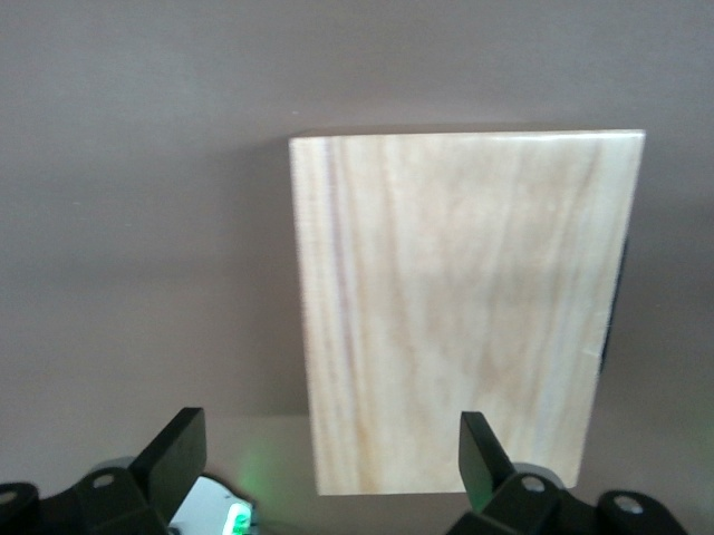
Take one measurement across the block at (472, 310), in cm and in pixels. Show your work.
True span ≈ 25.7 cm
Endpoints: (304, 313), (610, 309)
Span in pixels = √((610 - 304)² + (313 - 309)²) = 306 px
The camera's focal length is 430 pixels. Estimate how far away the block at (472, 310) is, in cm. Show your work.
Distance from the camera = focal length × true span / span in pixels = 430 × 25.7 / 306 = 36.1 cm
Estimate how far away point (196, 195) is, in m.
0.534
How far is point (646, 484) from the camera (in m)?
0.698
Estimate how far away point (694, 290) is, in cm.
58.2
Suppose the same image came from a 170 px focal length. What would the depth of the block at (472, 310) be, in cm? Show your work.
Distance from the camera = focal length × true span / span in pixels = 170 × 25.7 / 306 = 14.3 cm
